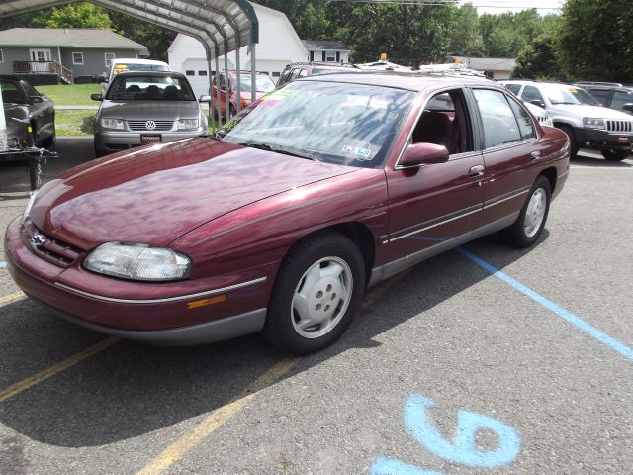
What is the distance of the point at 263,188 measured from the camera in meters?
3.02

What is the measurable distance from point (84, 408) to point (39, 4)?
9817mm

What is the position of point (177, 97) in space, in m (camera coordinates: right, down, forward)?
(-2.49, -2.51, 9.69)

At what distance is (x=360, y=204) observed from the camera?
3270 mm

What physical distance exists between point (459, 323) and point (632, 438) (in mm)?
1338

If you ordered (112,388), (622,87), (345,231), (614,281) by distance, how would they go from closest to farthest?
(112,388) → (345,231) → (614,281) → (622,87)

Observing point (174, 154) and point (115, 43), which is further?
point (115, 43)

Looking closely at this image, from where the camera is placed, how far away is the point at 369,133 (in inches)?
144

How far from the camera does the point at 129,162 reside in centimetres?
361

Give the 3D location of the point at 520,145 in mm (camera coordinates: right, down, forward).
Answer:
(1850, -829, 4891)

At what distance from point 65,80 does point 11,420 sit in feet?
173

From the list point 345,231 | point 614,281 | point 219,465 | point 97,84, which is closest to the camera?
point 219,465

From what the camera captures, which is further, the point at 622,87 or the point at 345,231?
the point at 622,87

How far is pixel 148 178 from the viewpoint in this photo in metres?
3.21

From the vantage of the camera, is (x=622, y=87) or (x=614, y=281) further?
(x=622, y=87)

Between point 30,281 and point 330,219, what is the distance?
5.35 feet

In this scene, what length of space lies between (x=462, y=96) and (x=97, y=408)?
3450 millimetres

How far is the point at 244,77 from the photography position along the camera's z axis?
17969 millimetres

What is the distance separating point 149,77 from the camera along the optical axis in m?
10.2

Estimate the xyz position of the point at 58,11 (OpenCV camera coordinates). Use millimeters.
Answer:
(-29628, -25989, 62094)

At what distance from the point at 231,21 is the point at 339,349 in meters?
6.79

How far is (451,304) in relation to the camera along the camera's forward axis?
13.7 ft

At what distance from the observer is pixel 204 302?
2637mm
